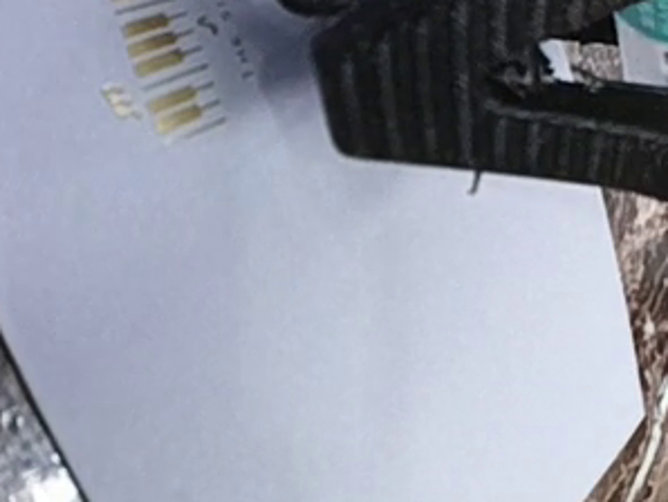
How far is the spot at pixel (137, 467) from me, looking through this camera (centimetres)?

8.0 centimetres.

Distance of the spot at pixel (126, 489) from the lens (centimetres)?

7.8 centimetres.

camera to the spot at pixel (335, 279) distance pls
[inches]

3.9 inches.

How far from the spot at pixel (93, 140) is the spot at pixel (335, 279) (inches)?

1.5 inches.

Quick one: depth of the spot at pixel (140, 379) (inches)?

3.2 inches.

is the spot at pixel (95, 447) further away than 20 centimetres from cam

No.

